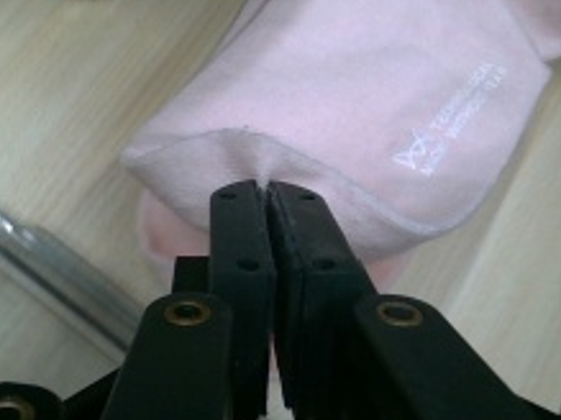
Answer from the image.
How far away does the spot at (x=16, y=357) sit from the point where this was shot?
Roughly 13.5 cm from the viewpoint.
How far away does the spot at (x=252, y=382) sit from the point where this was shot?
Roughly 7.8 cm from the viewpoint.
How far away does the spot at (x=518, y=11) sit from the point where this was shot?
Roughly 17.1 cm from the viewpoint.
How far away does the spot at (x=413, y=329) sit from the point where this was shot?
Roughly 7.1 cm from the viewpoint.
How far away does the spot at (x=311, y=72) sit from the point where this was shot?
Roughly 14.1 cm from the viewpoint.
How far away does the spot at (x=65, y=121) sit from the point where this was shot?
Roughly 15.4 cm from the viewpoint.
